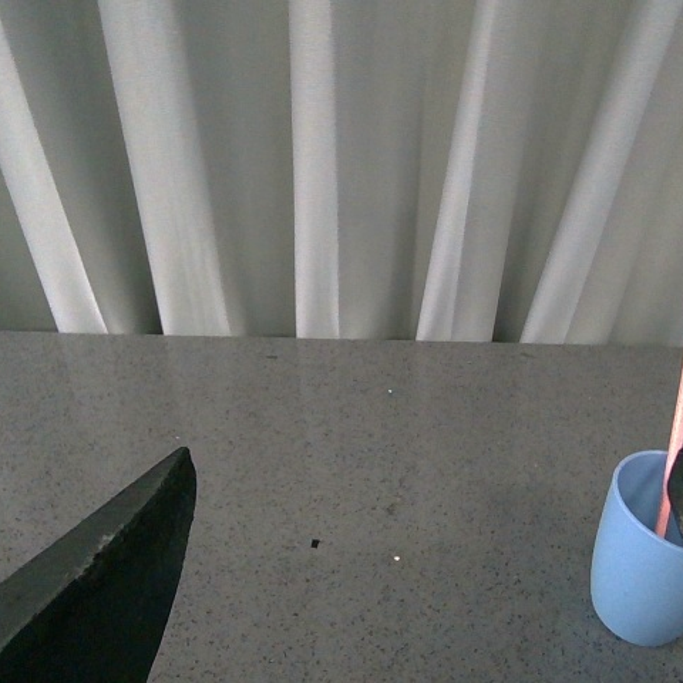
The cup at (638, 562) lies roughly 0.257 m from the fingertips.
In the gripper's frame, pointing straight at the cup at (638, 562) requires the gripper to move down.
